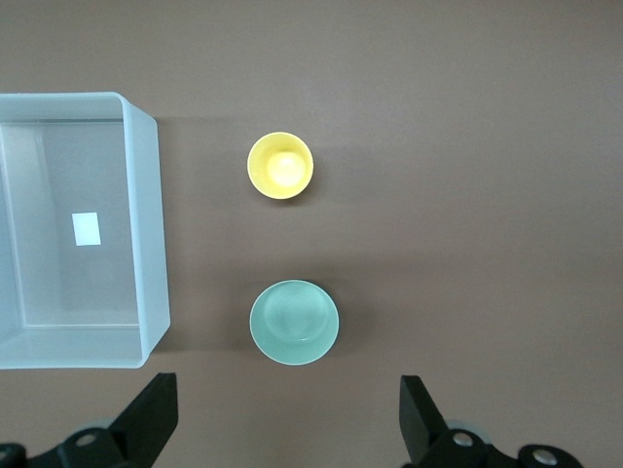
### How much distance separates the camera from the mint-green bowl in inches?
21.8

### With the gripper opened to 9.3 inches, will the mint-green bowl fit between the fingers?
Yes

